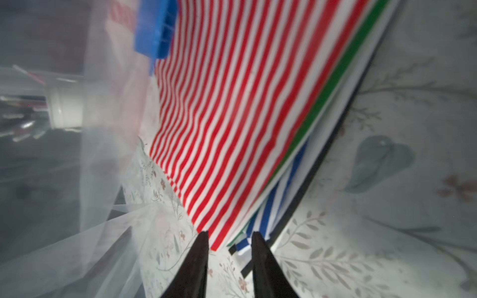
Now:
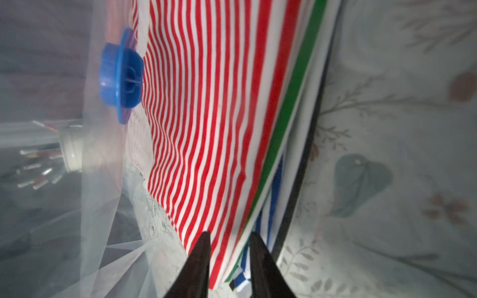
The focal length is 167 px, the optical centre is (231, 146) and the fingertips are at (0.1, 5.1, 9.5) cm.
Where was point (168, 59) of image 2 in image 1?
[194, 17]
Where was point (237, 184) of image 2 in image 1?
[262, 152]
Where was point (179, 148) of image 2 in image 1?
[194, 114]
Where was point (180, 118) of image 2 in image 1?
[200, 82]
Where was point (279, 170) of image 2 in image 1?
[305, 144]
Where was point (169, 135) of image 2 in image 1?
[183, 100]
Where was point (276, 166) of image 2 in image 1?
[306, 138]
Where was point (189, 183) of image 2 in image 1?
[201, 150]
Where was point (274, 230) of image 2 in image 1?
[286, 200]
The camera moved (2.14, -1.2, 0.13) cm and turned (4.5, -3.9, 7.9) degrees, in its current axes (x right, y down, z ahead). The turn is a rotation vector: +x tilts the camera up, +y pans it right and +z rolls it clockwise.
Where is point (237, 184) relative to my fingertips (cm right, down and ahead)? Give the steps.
Match in image 1: (262, 152)
Lens distortion: small
With the camera's turn undone = (262, 152) rotated by (-4.5, 3.9, -7.9) degrees = (276, 160)
Disparity in x = 276 − 237 = 39 px
Pixels from centre = 276 − 231 = 45 px
Depth = (focal length × move right − pixels from centre × move ahead) ÷ disparity = (167 × 2.14 − 45 × 0.13) ÷ 39 = (357.38 − 5.85) ÷ 39 = 351.53 ÷ 39 = 9.0 cm
Right of the camera = (x − centre x) × depth ÷ focal length = (237 − 231) × 9.0 ÷ 167 = 0.3 cm
Down from the camera = (y − centre y) × depth ÷ focal length = (184 − 146) × 9.0 ÷ 167 = 2.0 cm
Offset = (right, down, depth) − fingertips = (0.3, 2.0, 9.0) − (0.1, 5.1, 9.5) = (0.2, -3.1, -0.5) cm
Would the fingertips close on that exact spot? no
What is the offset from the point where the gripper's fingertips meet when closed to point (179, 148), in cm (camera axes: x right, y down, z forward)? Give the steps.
Match in image 1: (194, 114)
Lens distortion: small
With the camera's turn undone = (194, 114) rotated by (-4.5, 3.9, -7.9) degrees = (203, 132)
Disparity in x = 203 − 179 = 24 px
Pixels from centre = 203 − 231 = -28 px
Depth = (focal length × move right − pixels from centre × move ahead) ÷ disparity = (167 × 2.14 − (-28) × 0.13) ÷ 24 = (357.38 − (-3.64)) ÷ 24 = 361.02 ÷ 24 = 15.0 cm
Right of the camera = (x − centre x) × depth ÷ focal length = (179 − 231) × 15.0 ÷ 167 = -4.7 cm
Down from the camera = (y − centre y) × depth ÷ focal length = (148 − 146) × 15.0 ÷ 167 = 0.2 cm
Offset = (right, down, depth) − fingertips = (-4.7, 0.2, 15.0) − (0.1, 5.1, 9.5) = (-4.8, -4.9, 5.5) cm
Would the fingertips close on that exact spot? no
